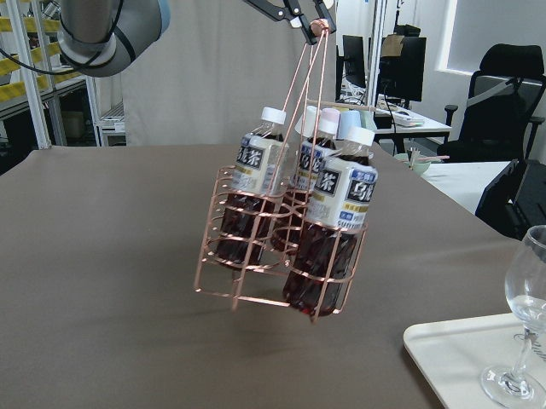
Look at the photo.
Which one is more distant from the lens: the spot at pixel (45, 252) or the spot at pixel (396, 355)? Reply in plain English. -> In terms of distance to the camera, between the spot at pixel (45, 252) and the spot at pixel (396, 355) the larger belongs to the spot at pixel (45, 252).
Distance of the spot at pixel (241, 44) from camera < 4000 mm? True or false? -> true
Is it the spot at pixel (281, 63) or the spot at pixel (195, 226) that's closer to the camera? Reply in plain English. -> In the comparison between the spot at pixel (281, 63) and the spot at pixel (195, 226), the closer to the camera is the spot at pixel (195, 226).
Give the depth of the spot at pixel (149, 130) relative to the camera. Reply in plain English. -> The distance from the camera to the spot at pixel (149, 130) is 1974 mm.
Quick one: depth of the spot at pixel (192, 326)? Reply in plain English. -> In this image, the depth of the spot at pixel (192, 326) is roughly 551 mm.
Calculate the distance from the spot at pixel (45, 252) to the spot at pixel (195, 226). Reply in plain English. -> Measured in 3D, the distance from the spot at pixel (45, 252) to the spot at pixel (195, 226) is 283 mm.
